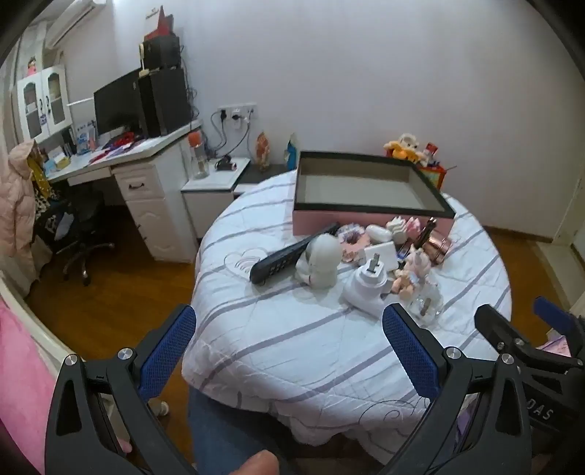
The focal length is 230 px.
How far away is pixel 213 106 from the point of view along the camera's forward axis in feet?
3.744

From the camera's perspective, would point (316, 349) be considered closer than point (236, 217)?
Yes

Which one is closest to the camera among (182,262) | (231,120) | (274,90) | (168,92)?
(168,92)

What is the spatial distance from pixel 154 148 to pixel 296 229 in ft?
2.849

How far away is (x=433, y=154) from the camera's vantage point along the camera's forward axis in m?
1.101

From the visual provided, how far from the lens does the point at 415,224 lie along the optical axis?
0.990ft

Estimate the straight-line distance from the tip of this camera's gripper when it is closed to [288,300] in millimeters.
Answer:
139

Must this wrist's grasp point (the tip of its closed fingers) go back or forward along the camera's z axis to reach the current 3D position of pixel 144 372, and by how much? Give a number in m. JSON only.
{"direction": "back", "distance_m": 0.074}

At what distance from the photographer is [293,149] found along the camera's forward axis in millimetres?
1139

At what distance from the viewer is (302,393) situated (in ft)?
0.607

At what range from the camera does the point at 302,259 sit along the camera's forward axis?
0.924 ft

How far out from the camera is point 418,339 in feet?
0.239

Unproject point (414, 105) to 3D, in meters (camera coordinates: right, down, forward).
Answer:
(0.743, -0.786, 0.988)

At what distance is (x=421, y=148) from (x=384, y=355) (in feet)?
4.565

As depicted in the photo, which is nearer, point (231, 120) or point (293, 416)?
point (293, 416)

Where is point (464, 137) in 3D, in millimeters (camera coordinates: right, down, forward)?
(1163, -675, 1017)

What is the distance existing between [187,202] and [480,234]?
126.7 cm

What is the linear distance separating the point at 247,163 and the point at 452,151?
134.4cm

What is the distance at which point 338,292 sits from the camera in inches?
10.72

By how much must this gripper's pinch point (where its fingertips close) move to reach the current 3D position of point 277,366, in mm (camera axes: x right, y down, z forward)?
(-10, 94, 75)

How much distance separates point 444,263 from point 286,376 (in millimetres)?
290

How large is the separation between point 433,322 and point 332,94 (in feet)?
4.024

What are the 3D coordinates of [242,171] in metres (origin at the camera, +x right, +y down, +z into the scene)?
(-0.252, -0.388, 1.207)

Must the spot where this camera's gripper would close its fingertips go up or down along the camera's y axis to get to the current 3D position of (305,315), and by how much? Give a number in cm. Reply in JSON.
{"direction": "down", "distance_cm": 5.2}

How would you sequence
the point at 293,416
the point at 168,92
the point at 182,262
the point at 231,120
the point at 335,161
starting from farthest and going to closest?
1. the point at 182,262
2. the point at 231,120
3. the point at 168,92
4. the point at 335,161
5. the point at 293,416

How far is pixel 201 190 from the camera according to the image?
3.579ft

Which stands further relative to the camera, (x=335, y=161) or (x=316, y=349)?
(x=335, y=161)
